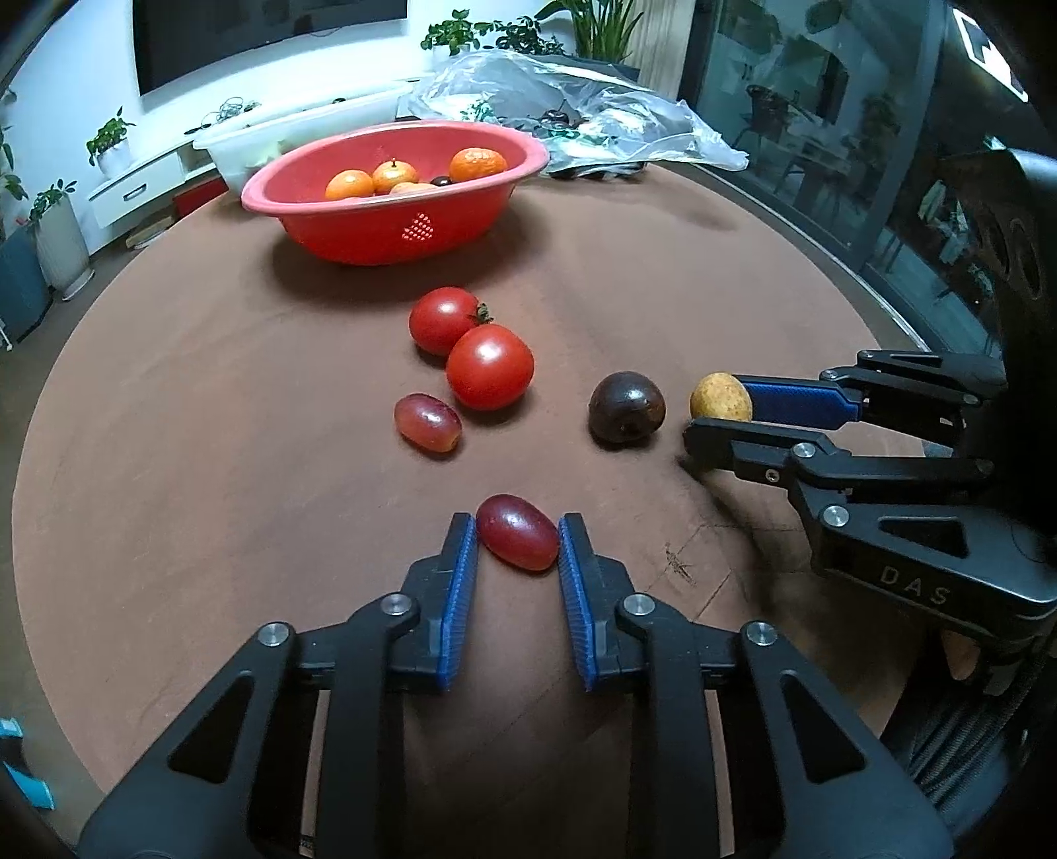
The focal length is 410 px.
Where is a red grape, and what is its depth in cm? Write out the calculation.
Pixel: (517, 532)
Edges: (501, 561), (534, 506)
Apparent span = √((534 - 501)² + (561 - 506)²) = 64 px
Real span ≈ 2.2 cm
Depth = focal length · real span / apparent span = 410 · 2.2 / 64 = 14.1 cm
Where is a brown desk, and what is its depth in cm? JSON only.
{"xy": [197, 430], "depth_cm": 16.3}
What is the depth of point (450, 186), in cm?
18.6
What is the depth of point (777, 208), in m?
1.95
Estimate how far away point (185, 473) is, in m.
0.15
